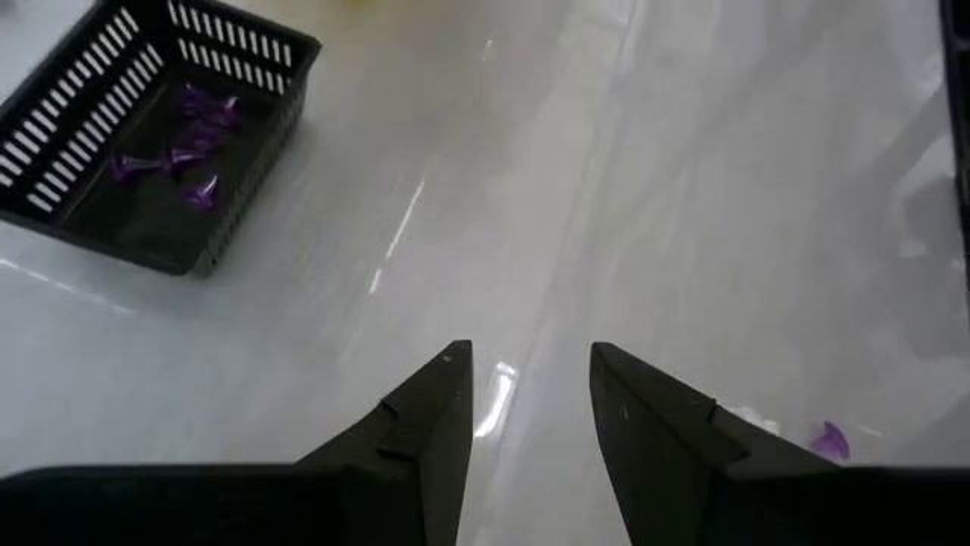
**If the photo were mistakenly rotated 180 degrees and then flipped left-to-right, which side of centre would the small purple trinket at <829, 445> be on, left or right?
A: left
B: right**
B

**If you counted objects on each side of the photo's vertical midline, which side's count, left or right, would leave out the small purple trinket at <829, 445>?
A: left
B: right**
A

